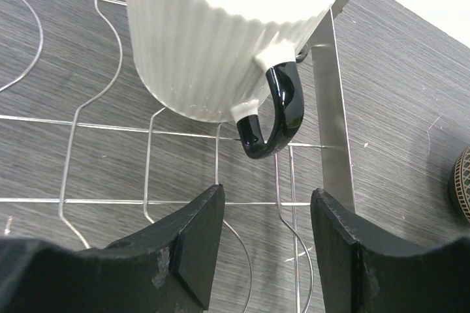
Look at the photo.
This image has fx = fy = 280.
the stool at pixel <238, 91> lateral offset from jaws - not found
fingertip approach distance the white mug at pixel <214, 59> - 2.4cm
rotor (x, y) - no rotor in this image
